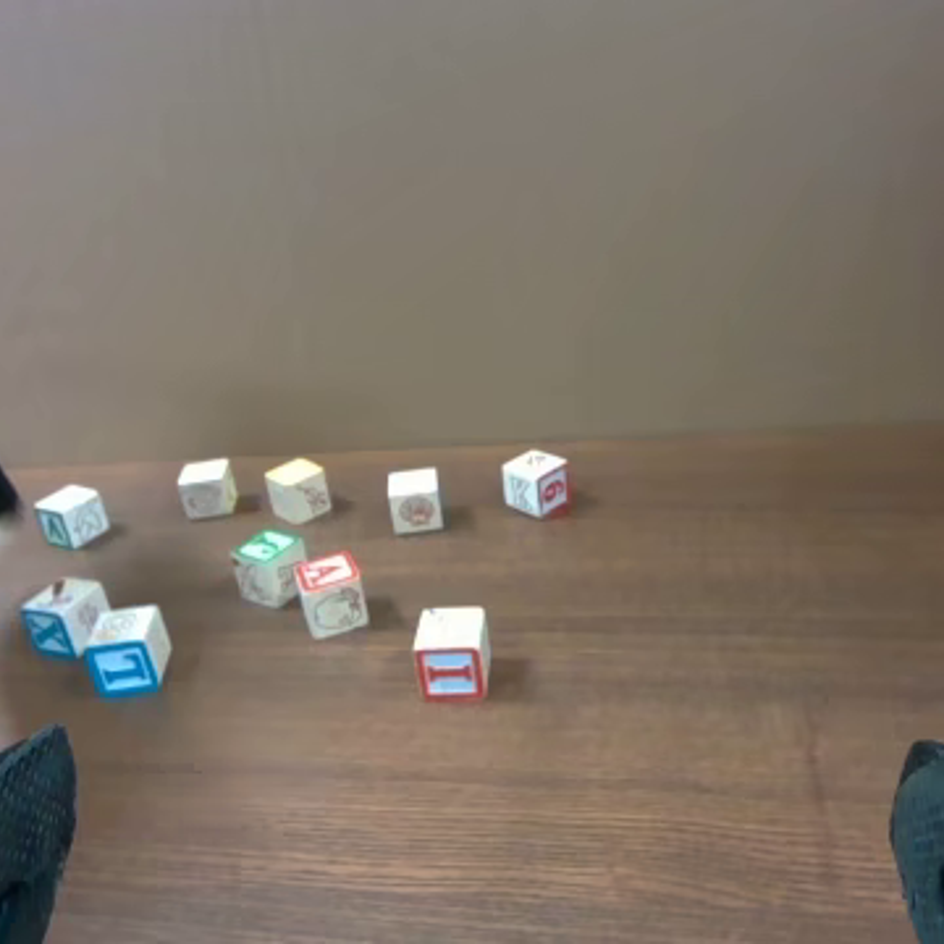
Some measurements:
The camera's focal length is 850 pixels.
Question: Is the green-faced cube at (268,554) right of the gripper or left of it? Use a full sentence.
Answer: To grasp the green-faced cube at (268,554), the jaws have to slide left.

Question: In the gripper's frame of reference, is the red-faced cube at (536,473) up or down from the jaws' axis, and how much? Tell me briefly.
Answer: It's 0.147 meters down.

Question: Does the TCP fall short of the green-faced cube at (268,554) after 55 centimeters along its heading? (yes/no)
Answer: No

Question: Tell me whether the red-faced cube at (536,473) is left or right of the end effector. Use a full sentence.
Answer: Aligning the TCP with the red-faced cube at (536,473) requires a shift to the right.

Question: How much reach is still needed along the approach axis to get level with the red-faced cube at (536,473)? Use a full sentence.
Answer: The approach-axis offset between the TCP and the red-faced cube at (536,473) is 0.400 meters.

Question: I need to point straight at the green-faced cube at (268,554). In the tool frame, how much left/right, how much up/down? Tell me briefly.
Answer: Go 0.119 meters to the left and 0.162 meters down.

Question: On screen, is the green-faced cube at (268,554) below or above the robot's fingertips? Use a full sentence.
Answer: The green-faced cube at (268,554) appears above the robot's fingertips in the camera image.

